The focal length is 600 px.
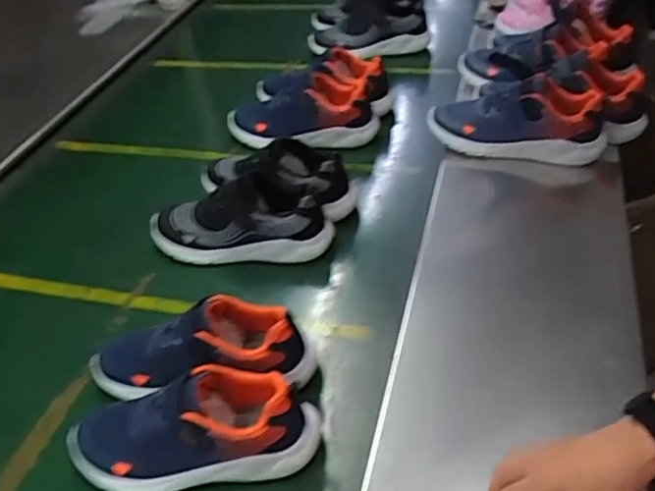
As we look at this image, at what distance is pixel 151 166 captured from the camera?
1.128 metres

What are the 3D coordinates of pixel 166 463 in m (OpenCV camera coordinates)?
(-0.164, 0.223, 0.622)

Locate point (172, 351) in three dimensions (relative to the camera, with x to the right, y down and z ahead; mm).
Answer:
(-172, 117, 676)

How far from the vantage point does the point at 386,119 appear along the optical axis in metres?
1.104

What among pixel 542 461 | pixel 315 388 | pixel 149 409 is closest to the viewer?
pixel 542 461

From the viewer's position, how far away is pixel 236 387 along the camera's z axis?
25.30 inches

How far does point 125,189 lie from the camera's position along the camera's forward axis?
1155mm

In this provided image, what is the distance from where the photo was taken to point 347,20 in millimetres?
1380

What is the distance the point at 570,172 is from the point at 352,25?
661 mm

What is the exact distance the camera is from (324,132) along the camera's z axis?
1065 mm

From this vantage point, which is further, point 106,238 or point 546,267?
point 106,238

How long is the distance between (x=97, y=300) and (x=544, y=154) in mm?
701

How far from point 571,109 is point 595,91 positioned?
52 mm

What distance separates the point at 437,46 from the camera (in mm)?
1411

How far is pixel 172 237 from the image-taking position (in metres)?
0.903

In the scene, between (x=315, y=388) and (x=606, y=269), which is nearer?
(x=315, y=388)

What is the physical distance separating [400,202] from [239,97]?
1.942 feet

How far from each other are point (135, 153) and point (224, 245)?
39.0 centimetres

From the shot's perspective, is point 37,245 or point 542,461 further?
point 37,245

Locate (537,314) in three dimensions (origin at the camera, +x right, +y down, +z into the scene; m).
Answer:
(0.297, 0.098, 0.840)

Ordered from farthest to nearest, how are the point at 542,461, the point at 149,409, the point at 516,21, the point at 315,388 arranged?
the point at 516,21
the point at 315,388
the point at 149,409
the point at 542,461

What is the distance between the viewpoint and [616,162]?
93.7cm

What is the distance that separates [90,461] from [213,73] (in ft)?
3.052
